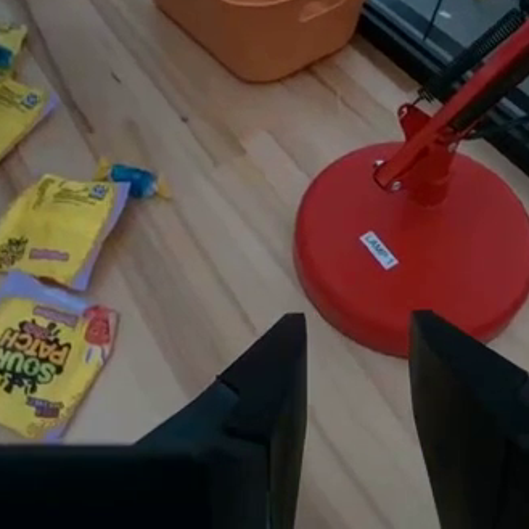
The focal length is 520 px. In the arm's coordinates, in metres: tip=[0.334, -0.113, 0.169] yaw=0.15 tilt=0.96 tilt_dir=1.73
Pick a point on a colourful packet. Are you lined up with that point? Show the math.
Colourful packet: pixel (18, 370)
Where the gripper would land if lowered straight down: (321, 484)
Gap right in the picture ≈ -0.159 m
Gap up in the picture ≈ 0.051 m
Picture right, in the arm's axes = (cos(yaw), sin(yaw)) = (cos(0.15), sin(0.15)) = (0.989, 0.149)
Picture up, in the arm's axes = (-sin(yaw), cos(yaw)) = (-0.149, 0.989)
Move = gap right · picture right + gap up · picture up = -0.159 · (0.989, 0.149) + 0.051 · (-0.149, 0.989) = (-0.165, 0.027) m
Target = tip + move = (0.334, -0.113) + (-0.165, 0.027) = (0.169, -0.086) m
Length of the move = √((-0.165)² + 0.027²) = 0.167 m
Lined up (within 0.02 m)? 0.167 ≥ 0.02, so no
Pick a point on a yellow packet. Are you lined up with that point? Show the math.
Yellow packet: pixel (10, 105)
Where the gripper would land if lowered straight down: (321, 484)
Gap right in the picture ≈ -0.227 m
Gap up in the picture ≈ 0.256 m
Picture right, in the arm's axes = (cos(yaw), sin(yaw)) = (cos(0.15), sin(0.15)) = (0.989, 0.149)
Picture up, in the arm's axes = (-sin(yaw), cos(yaw)) = (-0.149, 0.989)
Move = gap right · picture right + gap up · picture up = -0.227 · (0.989, 0.149) + 0.256 · (-0.149, 0.989) = (-0.263, 0.219) m
Target = tip + move = (0.334, -0.113) + (-0.263, 0.219) = (0.071, 0.106) m
Length of the move = √((-0.263)² + 0.219²) = 0.342 m
Lined up (within 0.02 m)? 0.342 ≥ 0.02, so no
